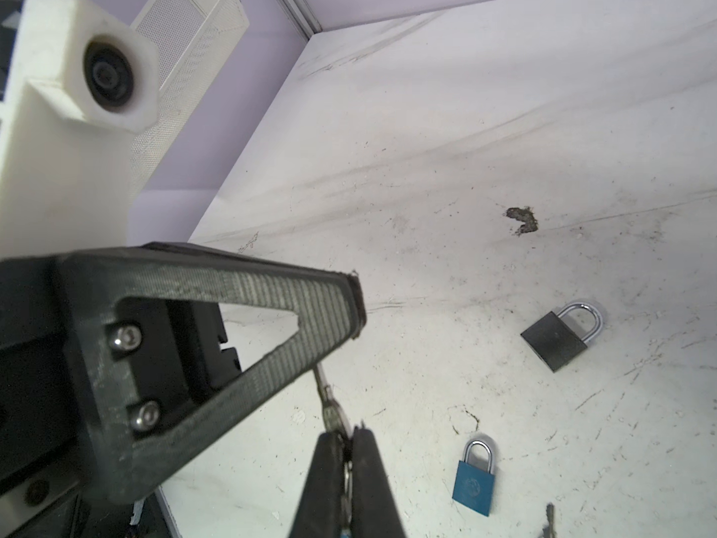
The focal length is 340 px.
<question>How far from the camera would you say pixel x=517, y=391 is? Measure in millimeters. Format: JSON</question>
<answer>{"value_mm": 262}</answer>
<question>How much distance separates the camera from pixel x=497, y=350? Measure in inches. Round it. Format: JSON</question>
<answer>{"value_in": 11}</answer>
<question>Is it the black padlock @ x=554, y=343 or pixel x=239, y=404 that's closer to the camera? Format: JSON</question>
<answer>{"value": "pixel x=239, y=404"}</answer>
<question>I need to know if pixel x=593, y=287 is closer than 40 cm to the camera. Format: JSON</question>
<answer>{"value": true}</answer>
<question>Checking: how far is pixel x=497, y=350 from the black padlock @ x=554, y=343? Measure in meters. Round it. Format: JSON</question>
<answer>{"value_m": 0.04}</answer>
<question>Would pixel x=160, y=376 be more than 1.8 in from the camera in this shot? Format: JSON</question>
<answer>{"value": true}</answer>
